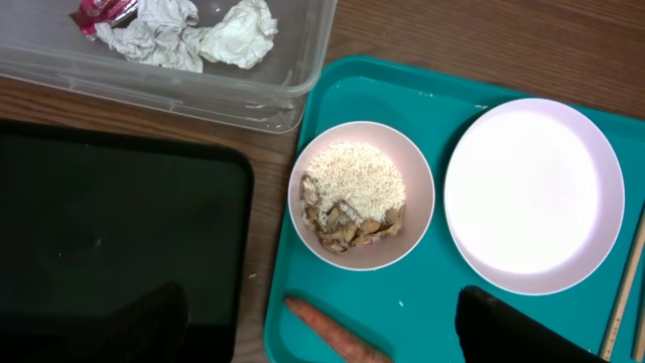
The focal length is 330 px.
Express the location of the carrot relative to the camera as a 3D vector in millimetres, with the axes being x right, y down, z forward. (-22, 111, 292)
